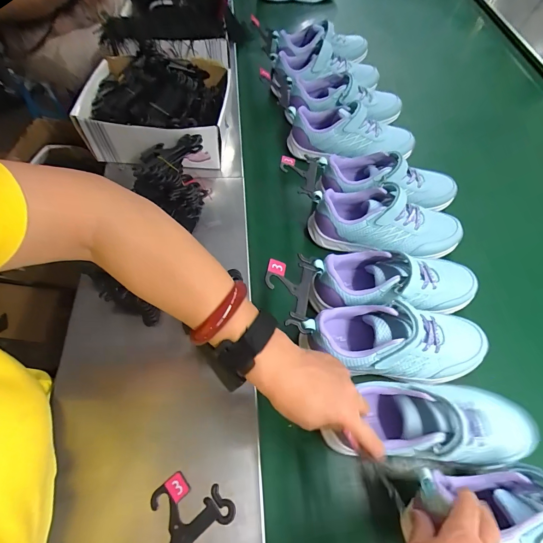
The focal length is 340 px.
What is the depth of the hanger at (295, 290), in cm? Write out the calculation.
Opposite edges: (300, 254), (300, 339)
Actual size across the view ≈ 10.6 cm
Apparent size = 339 − 254 = 85 px
Depth = focal length × actual size / apparent size = 340 × 10.6 / 85 = 42.4 cm
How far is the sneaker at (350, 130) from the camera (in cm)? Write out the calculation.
Opposite edges: (286, 140), (414, 139)
Actual size across the view ≈ 24.1 cm
Apparent size = √((414 − 286)² + (140 − 139)²) = 128 px
Depth = focal length × actual size / apparent size = 340 × 24.1 / 128 = 64.0 cm
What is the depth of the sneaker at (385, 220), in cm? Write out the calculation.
Opposite edges: (308, 218), (462, 229)
Actual size across the view ≈ 24.3 cm
Apparent size = √((462 − 308)² + (229 − 218)²) = 154 px
Depth = focal length × actual size / apparent size = 340 × 24.3 / 154 = 53.6 cm
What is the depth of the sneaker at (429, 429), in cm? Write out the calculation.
Opposite edges: (321, 430), (535, 449)
Actual size across the view ≈ 24.0 cm
Apparent size = √((535 − 321)² + (449 − 430)²) = 215 px
Depth = focal length × actual size / apparent size = 340 × 24.0 / 215 = 38.0 cm
